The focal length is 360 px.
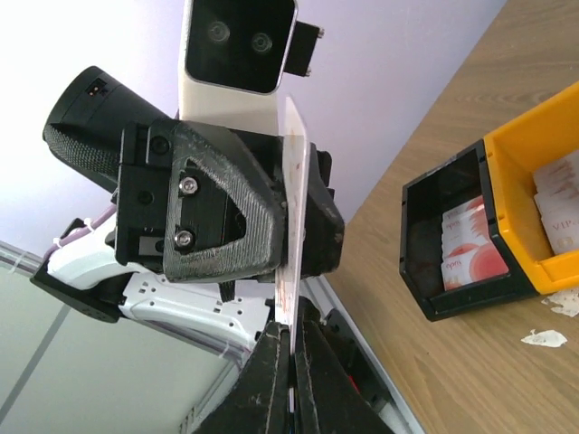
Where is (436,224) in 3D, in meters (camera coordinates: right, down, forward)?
(0.198, 0.008, 0.480)

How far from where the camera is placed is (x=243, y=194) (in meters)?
0.103

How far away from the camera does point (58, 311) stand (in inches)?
29.82

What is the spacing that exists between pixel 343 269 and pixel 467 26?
1.777ft

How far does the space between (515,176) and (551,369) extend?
0.192 meters

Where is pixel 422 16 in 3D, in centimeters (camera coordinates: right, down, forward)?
(25.5, -38.9, 67.6)

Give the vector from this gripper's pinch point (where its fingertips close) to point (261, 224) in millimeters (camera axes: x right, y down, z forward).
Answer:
(-9, -31, -1)

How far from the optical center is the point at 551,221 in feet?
1.165

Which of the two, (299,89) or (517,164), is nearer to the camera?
(517,164)

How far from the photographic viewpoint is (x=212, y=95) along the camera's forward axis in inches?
6.01

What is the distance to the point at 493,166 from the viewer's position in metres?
0.371

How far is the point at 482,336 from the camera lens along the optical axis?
0.373 meters

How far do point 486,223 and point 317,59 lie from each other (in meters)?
0.433

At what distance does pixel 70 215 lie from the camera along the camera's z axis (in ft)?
2.193

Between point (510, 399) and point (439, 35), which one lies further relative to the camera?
point (439, 35)

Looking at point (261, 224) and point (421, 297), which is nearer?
point (261, 224)

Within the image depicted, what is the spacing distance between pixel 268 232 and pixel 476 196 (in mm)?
438

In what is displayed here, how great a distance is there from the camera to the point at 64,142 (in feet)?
0.668

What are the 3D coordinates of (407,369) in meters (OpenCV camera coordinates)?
(0.143, 0.185, 0.432)

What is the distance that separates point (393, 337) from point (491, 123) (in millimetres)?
347

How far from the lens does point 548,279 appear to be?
30.9cm

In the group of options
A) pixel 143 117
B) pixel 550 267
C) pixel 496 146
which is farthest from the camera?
pixel 496 146

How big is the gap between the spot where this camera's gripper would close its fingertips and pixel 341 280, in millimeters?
566

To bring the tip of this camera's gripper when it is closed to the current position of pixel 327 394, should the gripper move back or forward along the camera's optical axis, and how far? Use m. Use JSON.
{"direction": "back", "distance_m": 0.038}

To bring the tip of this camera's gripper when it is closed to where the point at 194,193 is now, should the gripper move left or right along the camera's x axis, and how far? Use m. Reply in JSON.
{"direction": "left", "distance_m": 0.037}

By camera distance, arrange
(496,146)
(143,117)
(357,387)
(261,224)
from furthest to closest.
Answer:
(357,387)
(496,146)
(143,117)
(261,224)

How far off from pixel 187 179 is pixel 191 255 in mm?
28
